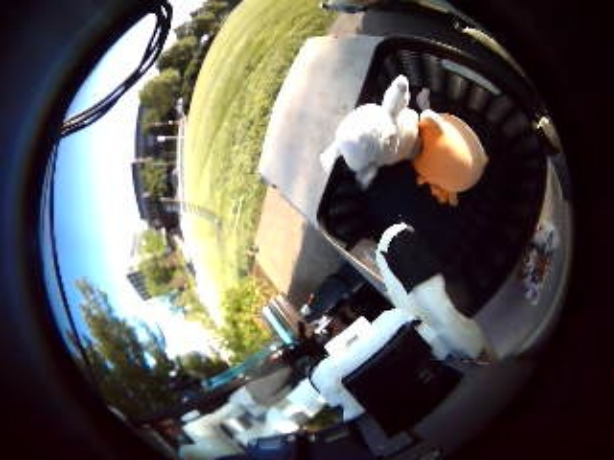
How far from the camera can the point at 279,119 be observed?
432 millimetres

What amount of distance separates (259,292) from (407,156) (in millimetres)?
2260

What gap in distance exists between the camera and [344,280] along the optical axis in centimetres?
63.8

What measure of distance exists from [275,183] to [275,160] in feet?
0.28

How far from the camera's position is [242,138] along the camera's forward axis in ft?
5.44

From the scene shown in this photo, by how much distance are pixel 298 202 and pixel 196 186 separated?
485.9 cm

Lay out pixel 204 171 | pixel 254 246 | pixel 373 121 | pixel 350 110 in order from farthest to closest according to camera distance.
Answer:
pixel 204 171, pixel 254 246, pixel 350 110, pixel 373 121

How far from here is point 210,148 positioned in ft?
9.01

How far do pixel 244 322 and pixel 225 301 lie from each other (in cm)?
40.3

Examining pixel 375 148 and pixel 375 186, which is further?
pixel 375 186

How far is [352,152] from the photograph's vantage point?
0.514 feet

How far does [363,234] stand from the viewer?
27.9cm

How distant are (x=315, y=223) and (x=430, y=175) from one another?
32.8cm

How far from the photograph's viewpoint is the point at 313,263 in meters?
1.28

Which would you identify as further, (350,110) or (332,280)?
(332,280)

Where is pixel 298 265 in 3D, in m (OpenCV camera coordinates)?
(-0.077, 0.400, 1.440)

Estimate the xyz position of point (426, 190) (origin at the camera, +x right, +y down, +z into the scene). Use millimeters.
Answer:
(231, -67, 224)

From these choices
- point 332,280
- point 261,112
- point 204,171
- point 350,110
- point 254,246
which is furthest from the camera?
point 204,171

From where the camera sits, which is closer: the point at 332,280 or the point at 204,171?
the point at 332,280

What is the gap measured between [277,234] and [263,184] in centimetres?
56.8

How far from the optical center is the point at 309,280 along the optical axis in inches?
54.32

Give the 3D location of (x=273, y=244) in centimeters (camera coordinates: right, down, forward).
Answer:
(-37.8, 21.6, 166.5)

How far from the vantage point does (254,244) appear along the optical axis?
201.0 cm
